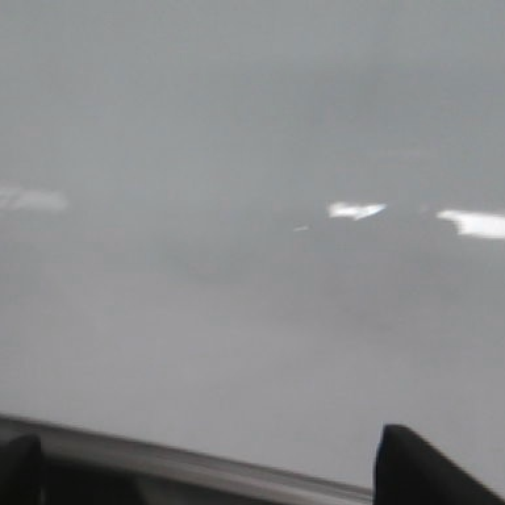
Operator: From the wrist camera view, how far is the whiteboard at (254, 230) from the fingertips?
A) 88.9 centimetres
B) 183.5 centimetres
C) 43.0 centimetres
D) 20.8 centimetres
Robot: D) 20.8 centimetres
